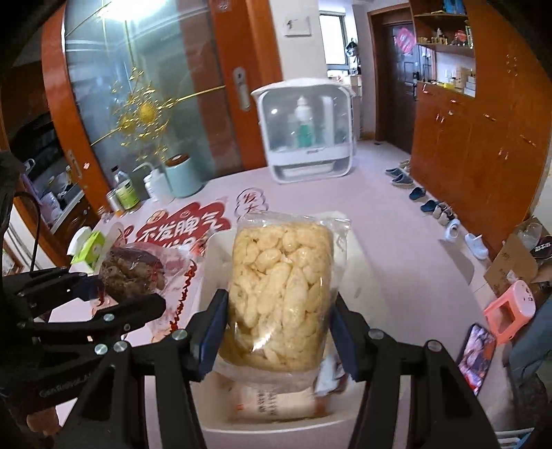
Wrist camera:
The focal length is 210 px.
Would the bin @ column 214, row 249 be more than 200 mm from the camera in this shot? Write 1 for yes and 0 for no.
1
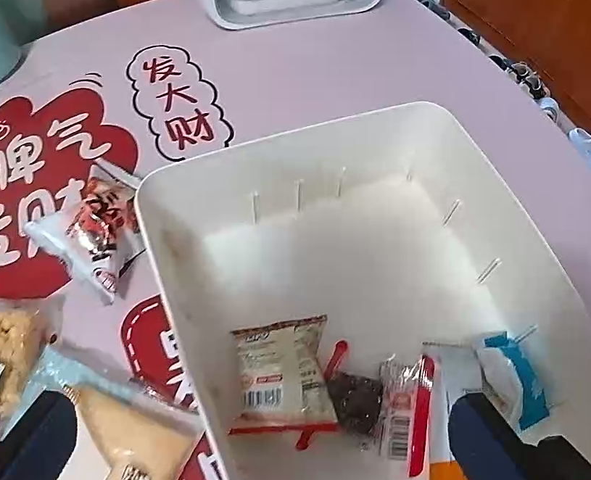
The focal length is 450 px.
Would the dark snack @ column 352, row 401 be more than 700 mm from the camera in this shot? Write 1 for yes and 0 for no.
0
